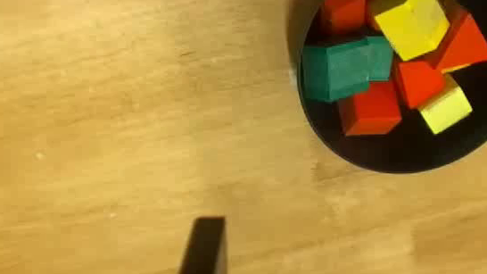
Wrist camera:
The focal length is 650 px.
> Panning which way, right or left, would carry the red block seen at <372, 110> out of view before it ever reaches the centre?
left
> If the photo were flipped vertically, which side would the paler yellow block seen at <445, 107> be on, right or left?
right
